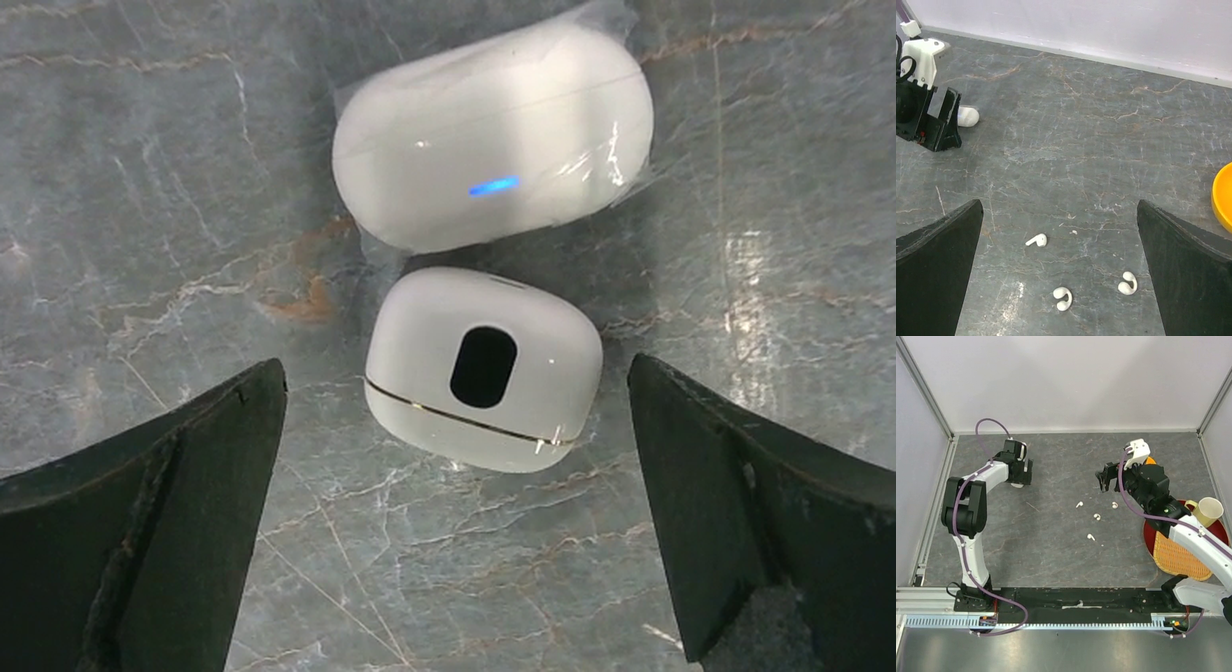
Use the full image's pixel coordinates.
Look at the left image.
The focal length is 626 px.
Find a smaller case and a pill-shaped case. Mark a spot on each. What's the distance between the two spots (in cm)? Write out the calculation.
Smaller case: pixel (484, 366), depth ≈ 13.6 cm
Pill-shaped case: pixel (496, 143), depth ≈ 12.2 cm
Difference across the image ≈ 4.5 cm
Depth difference = 13.6 - 12.2 = 1.4 cm
Distance = sqrt(difference across the image^2 + depth difference^2) = sqrt(4.5^2 + 1.4^2) = 4.7 cm
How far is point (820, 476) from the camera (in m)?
0.081
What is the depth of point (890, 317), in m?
0.145
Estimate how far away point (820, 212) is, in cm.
14.0
